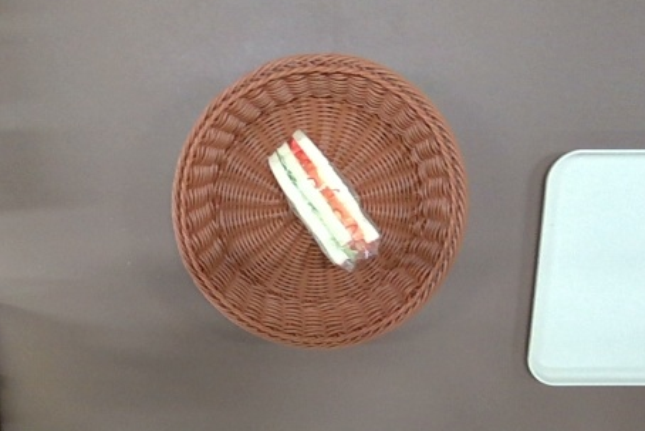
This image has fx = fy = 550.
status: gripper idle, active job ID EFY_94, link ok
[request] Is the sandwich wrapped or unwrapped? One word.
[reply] Wrapped
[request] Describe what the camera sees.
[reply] A packaged sandwich lies in a round reddish-brown wicker basket on a grey-brown surface, with part of a pale tray at the right edge.
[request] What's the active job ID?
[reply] The active job ID is EFY_94.
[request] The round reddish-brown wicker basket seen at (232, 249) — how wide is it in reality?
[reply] 0.291 m, roughly.
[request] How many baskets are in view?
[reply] There is one basket.
